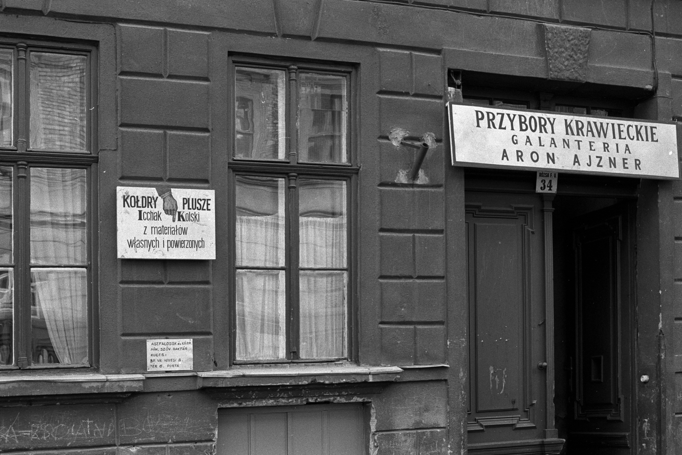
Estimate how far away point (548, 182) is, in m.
8.24
